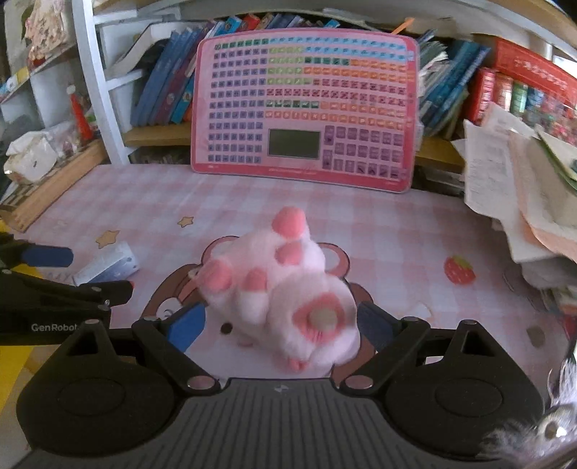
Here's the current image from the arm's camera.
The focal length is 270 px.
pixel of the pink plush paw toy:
column 285, row 292
